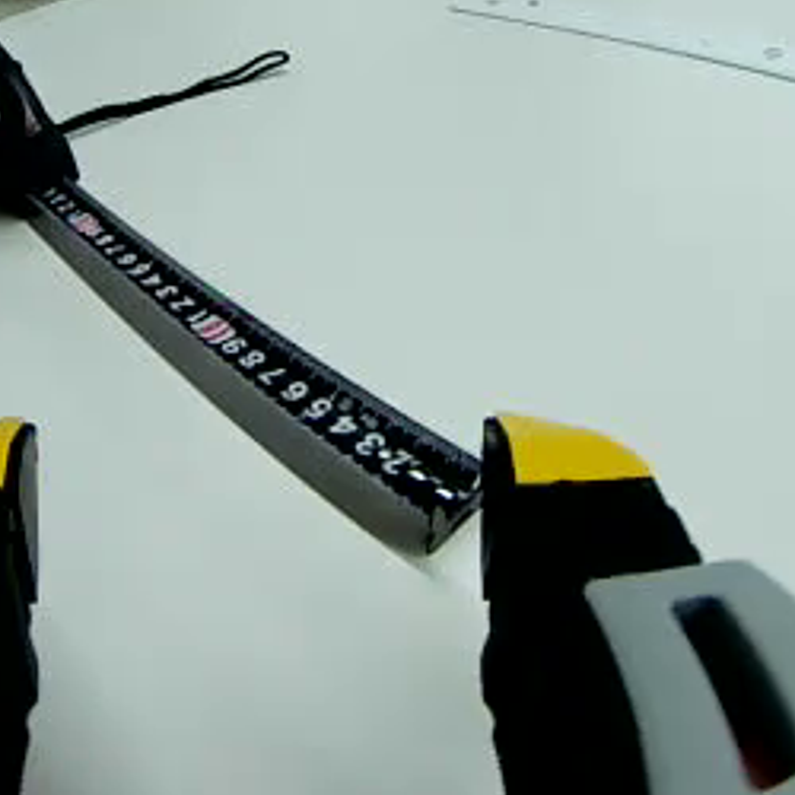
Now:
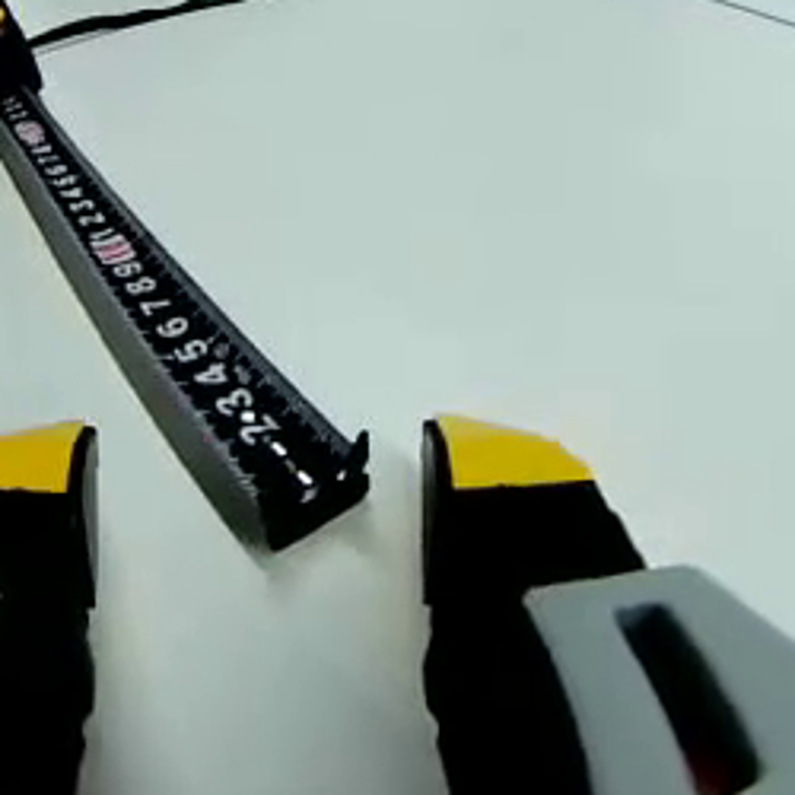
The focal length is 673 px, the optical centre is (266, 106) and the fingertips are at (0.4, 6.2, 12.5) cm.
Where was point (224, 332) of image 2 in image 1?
[343, 389]
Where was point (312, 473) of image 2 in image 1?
[452, 488]
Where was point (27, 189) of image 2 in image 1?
[95, 277]
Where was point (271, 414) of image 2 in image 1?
[405, 449]
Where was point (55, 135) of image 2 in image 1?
[114, 224]
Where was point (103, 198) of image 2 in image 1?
[185, 282]
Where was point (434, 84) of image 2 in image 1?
[443, 154]
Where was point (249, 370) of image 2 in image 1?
[375, 417]
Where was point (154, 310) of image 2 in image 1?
[272, 378]
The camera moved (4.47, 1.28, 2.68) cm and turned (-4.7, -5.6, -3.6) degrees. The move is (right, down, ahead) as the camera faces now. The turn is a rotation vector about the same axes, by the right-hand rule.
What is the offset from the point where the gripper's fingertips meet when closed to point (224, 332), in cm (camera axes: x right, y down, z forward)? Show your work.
Match in image 1: (343, 389)
Lens distortion: noticeable, but triangulation still works here
With the camera's turn undone = (343, 389) rotated by (4.7, 5.6, 3.6) degrees = (391, 336)
Parallax in x = 391 - 224 = 167 px
Pixels from centre = 391 - 266 = 125 px
Depth = (focal length * move right - pixels from centre * move ahead) / parallax = (673 * 4.47 - 125 * 2.68) / 167 = (3008.31 - 335) / 167 = 2673.31 / 167 = 16.0 cm
Right of the camera ≈ -1.0 cm
Down from the camera ≈ 5.6 cm
Offset = (right, down, depth) - fingertips = (-1.0, 5.6, 16.0) - (0.4, 6.2, 12.5) = (-1.4, -0.6, 3.5) cm
Is that point where the fingertips would close? no
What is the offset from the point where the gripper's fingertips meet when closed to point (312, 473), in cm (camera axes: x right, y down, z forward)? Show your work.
Match in image 1: (452, 488)
Lens distortion: too large to triangulate
Depth by eye ≈ 11.7 cm
Right of the camera ≈ 0.9 cm
Down from the camera ≈ 7.1 cm
Offset = (right, down, depth) - fingertips = (0.9, 7.1, 11.7) - (0.4, 6.2, 12.5) = (0.5, 0.9, -0.8) cm
Is that point where the fingertips would close? yes
